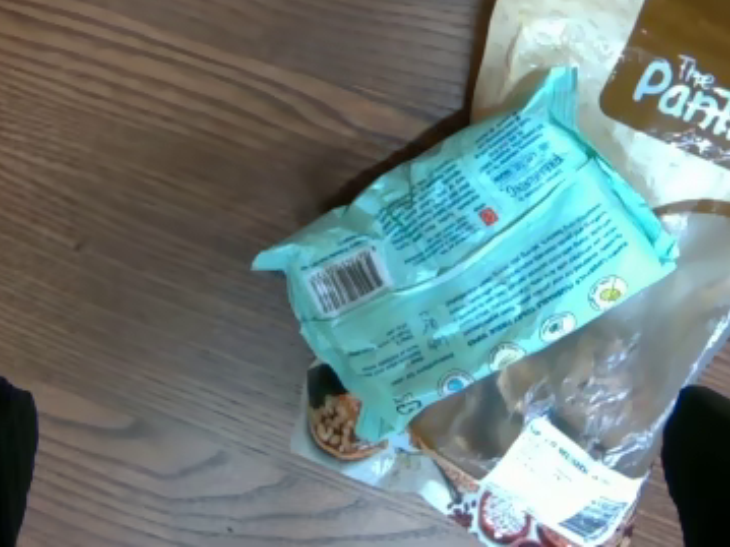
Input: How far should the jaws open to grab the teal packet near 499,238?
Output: 7.3 centimetres
